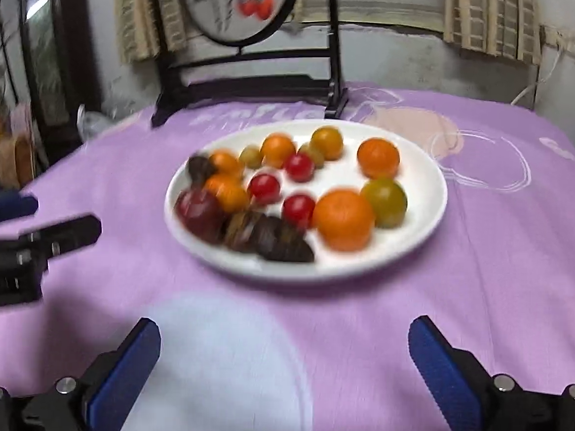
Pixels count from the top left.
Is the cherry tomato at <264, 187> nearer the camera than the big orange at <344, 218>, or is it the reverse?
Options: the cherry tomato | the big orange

the big orange

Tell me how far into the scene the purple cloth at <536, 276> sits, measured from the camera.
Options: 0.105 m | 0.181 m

0.181 m

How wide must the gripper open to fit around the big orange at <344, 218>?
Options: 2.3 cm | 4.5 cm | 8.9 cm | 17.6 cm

4.5 cm

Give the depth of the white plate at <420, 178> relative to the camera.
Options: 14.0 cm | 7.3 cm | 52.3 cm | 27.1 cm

27.1 cm

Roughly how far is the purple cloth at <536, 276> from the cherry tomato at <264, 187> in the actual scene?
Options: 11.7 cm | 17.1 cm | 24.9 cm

24.9 cm

